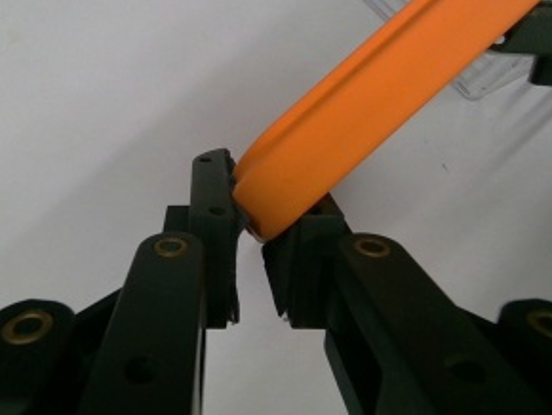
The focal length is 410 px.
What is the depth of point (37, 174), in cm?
24.7
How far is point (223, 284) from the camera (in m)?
0.082
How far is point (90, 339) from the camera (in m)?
0.066
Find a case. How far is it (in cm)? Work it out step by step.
Location: (389, 92)
Endpoints: (364, 43), (421, 107)
Span in the image = √((421 − 364)² + (107 − 43)²) = 86 px
True span ≈ 1.8 cm
Depth = focal length × true span / span in the image = 410 × 1.8 / 86 = 8.6 cm
